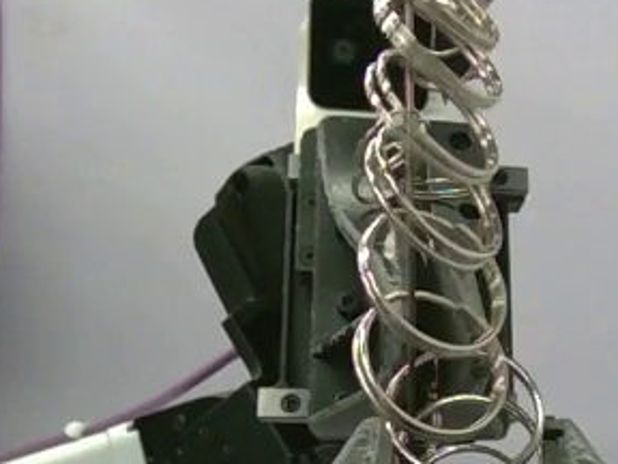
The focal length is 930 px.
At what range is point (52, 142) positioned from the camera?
0.797 m

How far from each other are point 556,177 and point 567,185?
11 millimetres

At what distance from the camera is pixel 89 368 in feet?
2.590

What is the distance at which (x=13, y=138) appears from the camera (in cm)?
80.1

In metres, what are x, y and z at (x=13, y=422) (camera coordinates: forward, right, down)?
(0.797, -0.235, 0.157)

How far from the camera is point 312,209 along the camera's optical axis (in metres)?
0.298

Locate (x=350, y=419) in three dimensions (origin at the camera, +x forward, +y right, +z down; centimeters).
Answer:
(26.0, 1.2, 5.3)

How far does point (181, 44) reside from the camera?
0.784 meters

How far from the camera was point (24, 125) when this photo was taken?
2.625ft

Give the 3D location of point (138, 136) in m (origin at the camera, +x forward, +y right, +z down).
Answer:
(0.787, -0.130, -0.073)

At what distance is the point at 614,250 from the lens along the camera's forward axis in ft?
2.384

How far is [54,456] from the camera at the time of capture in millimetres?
432

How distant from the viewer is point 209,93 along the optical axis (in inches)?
30.70
